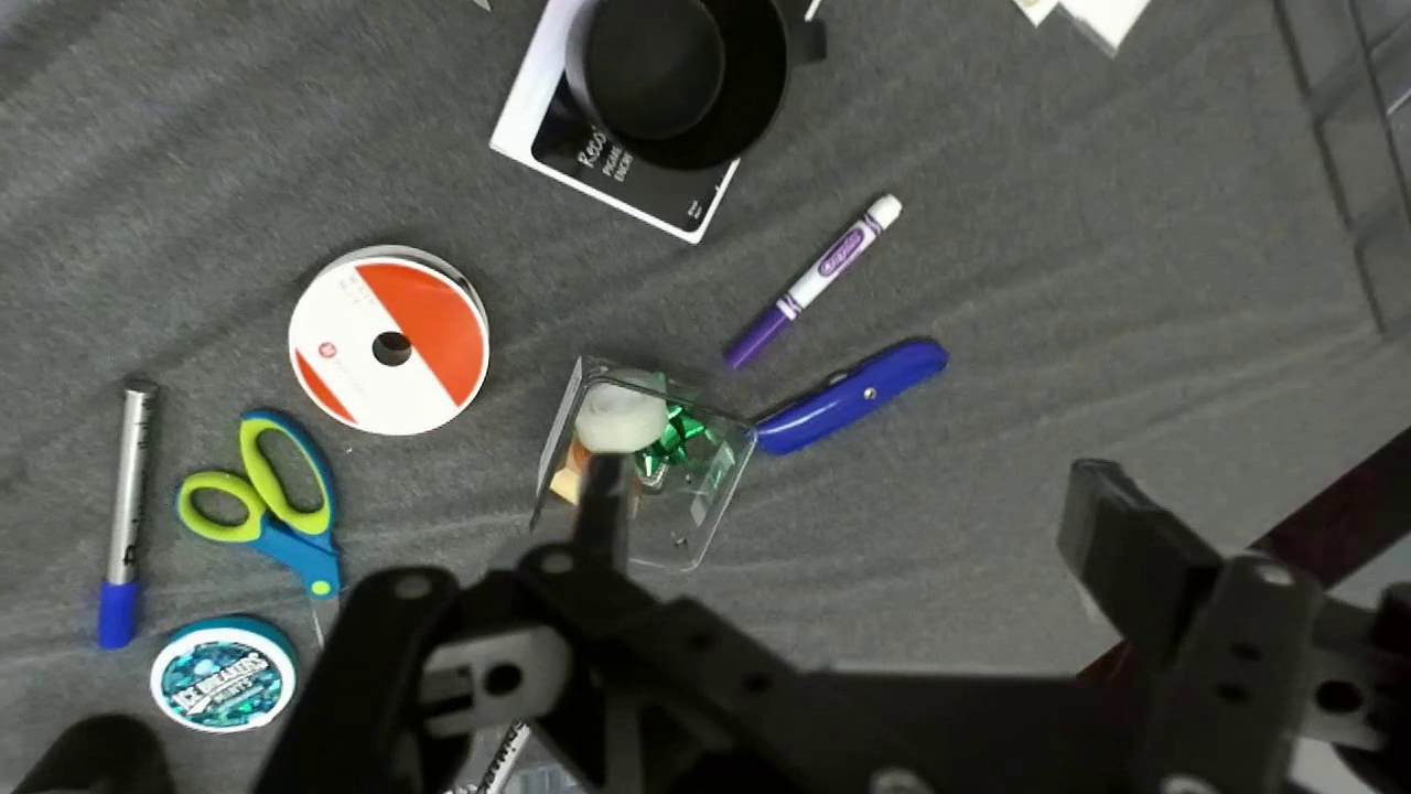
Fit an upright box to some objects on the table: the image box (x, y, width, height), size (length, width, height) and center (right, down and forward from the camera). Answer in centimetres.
1. ribbon spool: [288, 245, 201, 191]; [10.2, 9.6, 2.5]; [-16.8, -3.2, 43.9] cm

